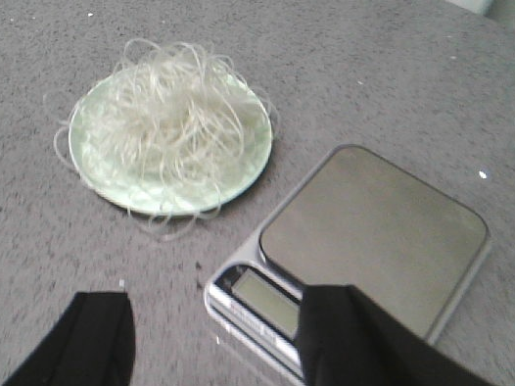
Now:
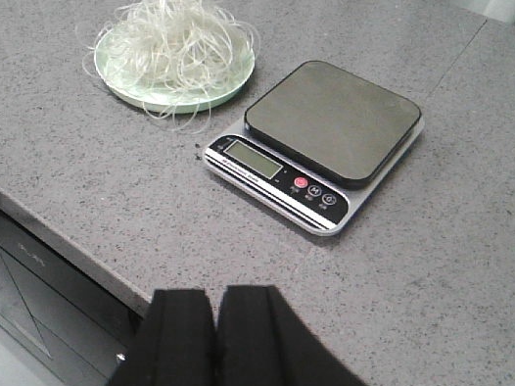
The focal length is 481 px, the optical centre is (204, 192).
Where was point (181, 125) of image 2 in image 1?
[178, 232]
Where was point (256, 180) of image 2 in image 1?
[273, 340]
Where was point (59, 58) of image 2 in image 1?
[27, 126]
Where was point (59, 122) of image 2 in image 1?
[24, 232]
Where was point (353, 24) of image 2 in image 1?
[395, 66]
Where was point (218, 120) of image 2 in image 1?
[225, 223]
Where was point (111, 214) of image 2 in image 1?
hidden
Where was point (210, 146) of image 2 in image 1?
[215, 281]
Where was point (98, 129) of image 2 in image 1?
[73, 243]
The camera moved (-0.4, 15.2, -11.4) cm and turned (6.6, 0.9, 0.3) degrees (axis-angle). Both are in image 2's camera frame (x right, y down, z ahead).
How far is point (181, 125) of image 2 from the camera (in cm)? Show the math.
Same point in image 1: (178, 232)
Lens distortion: small
Corrected for the turn = (178, 232) rotated by (-6.6, -0.9, -0.3) degrees = (170, 289)
Disparity in y = 289 - 125 = 164 px
Pixels from centre = 289 - 192 = 97 px
Depth = (focal length · move down - pixels from centre · move ahead) / disparity = (481 · 15.2 - 97 · (-11.4)) / 164 = (7311.2 - (-1105.8)) / 164 = 8417 / 164 = 51.3 cm
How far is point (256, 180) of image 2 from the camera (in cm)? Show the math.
Same point in image 1: (273, 340)
Lens distortion: small
Corrected for the turn = (273, 340) rotated by (-6.6, -0.9, -0.3) degrees = (269, 402)
Disparity in y = 402 - 180 = 222 px
Pixels from centre = 402 - 192 = 210 px
Depth = (focal length · move down - pixels from centre · move ahead) / disparity = (481 · 15.2 - 210 · (-11.4)) / 222 = (7311.2 - (-2394)) / 222 = 9705.2 / 222 = 43.7 cm
